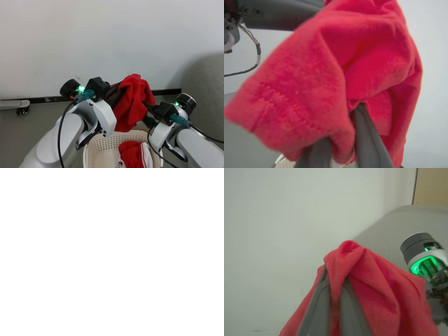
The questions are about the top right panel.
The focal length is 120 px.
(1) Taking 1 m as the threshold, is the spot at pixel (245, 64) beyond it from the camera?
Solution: no
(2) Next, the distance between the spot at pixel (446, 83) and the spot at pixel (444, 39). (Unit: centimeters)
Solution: roughly 14.1 cm
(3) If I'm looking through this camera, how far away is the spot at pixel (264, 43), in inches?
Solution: I'd estimate 24.4 in.
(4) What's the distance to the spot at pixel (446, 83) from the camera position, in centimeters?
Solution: Close to 36.4 cm.
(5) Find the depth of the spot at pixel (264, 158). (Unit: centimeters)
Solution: 54.2 cm, roughly.
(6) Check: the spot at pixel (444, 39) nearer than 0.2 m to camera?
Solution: no
